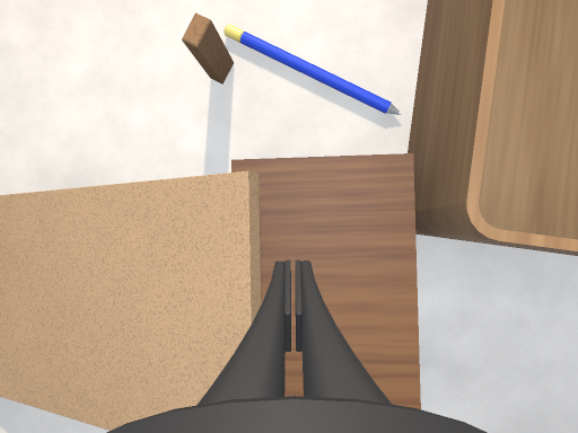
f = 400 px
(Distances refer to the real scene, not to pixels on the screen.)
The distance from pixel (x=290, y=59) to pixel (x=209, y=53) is 5.4 cm.
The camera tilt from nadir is 5°.
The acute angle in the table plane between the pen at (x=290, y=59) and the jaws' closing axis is 28°.
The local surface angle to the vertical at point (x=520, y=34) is 90°.
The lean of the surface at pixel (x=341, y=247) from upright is 90°.
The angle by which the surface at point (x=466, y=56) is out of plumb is 0°.
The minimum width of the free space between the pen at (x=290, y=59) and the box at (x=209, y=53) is 1.3 cm.
